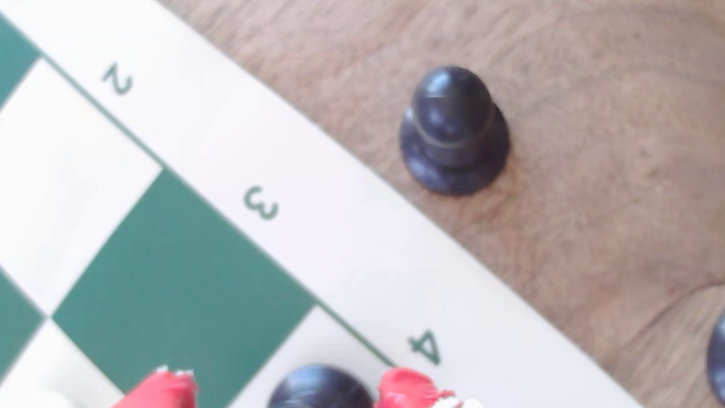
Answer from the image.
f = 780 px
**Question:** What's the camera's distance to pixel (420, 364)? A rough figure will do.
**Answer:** 12cm

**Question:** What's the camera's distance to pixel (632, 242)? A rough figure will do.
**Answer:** 12cm

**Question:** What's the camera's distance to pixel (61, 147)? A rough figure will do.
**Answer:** 14cm

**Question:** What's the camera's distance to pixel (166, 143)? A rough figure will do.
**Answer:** 14cm

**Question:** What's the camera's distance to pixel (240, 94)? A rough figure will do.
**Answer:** 13cm

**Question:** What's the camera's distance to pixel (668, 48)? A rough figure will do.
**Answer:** 13cm

